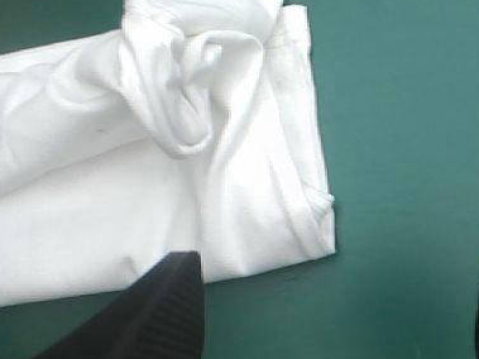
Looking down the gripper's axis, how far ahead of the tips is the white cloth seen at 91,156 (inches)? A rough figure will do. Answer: 8
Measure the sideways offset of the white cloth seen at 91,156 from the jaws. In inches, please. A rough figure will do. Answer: 5 left
